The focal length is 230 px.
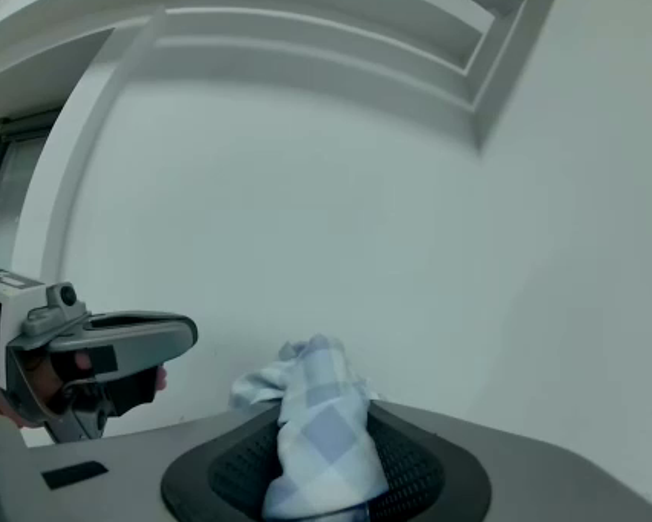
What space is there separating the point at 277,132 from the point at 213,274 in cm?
30.4

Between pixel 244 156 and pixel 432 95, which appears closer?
pixel 244 156

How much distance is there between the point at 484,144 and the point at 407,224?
0.377 m

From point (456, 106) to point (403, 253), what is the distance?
521 mm

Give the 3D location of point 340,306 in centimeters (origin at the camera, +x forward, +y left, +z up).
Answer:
(40.8, -2.6, -8.2)

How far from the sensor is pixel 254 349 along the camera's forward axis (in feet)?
1.193

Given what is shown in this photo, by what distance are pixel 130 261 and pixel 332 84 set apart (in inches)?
22.28

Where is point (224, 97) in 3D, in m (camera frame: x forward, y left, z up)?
(0.424, 0.215, 0.353)

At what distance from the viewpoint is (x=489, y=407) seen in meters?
0.421

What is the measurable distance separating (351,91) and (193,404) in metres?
0.733

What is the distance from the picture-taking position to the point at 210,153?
40.1cm

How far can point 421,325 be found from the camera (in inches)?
17.25

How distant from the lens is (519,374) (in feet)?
1.220

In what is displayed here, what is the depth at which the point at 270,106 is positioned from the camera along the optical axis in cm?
44.3

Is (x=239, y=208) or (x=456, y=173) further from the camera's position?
(x=456, y=173)

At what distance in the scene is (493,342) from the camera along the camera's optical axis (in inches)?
17.94

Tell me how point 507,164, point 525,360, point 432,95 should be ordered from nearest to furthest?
point 525,360
point 507,164
point 432,95

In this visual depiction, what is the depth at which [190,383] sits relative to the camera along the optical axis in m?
0.327

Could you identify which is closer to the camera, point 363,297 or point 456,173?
point 363,297

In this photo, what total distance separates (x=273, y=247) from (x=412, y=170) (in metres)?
0.351

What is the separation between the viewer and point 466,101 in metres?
0.591

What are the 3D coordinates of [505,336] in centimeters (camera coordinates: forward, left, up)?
(44.0, -42.1, -16.7)

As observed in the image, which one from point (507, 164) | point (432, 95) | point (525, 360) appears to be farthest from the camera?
point (432, 95)
